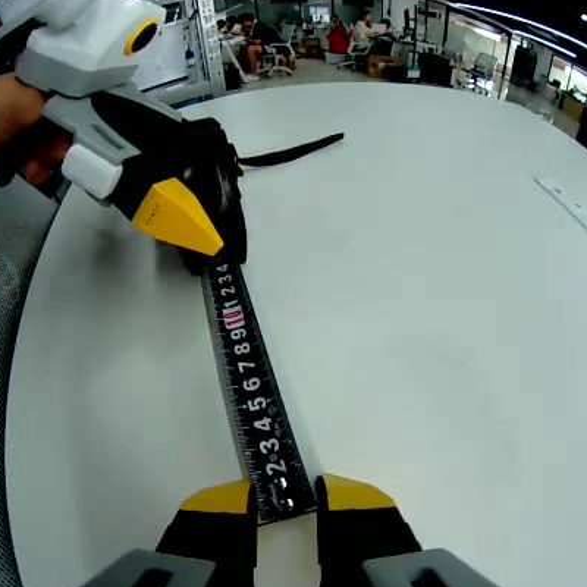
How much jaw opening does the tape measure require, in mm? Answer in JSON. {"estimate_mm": 23}
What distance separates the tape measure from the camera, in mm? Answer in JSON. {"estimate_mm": 117}
